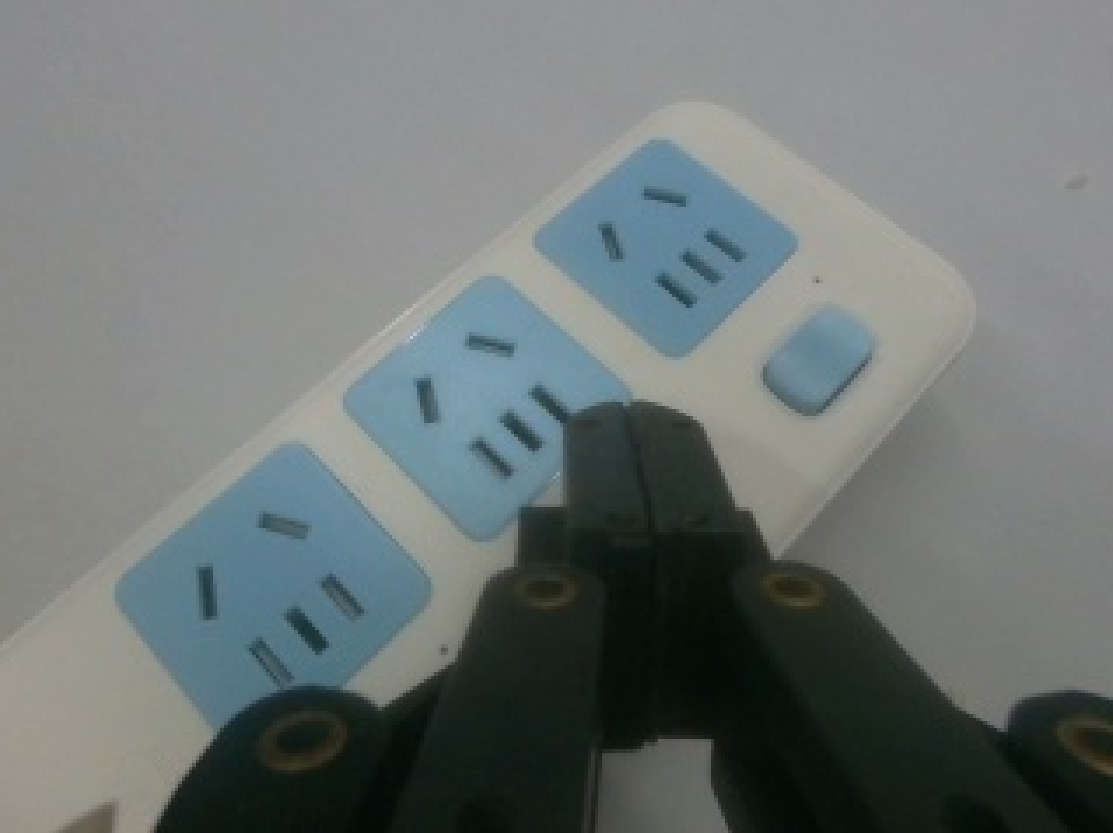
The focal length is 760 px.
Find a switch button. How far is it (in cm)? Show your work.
Location: (817, 358)
Edges: (793, 333), (845, 385)
Apparent size = sqrt((845 - 793)^2 + (385 - 333)^2) = 74 px
Physical size ≈ 1.2 cm
Distance = focal length * physical size / apparent size = 760 * 1.2 / 74 = 12.3 cm
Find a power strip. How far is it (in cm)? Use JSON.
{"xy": [397, 505], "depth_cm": 11.4}
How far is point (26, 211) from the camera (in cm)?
17.3
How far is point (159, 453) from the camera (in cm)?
15.0
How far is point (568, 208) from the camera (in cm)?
13.5
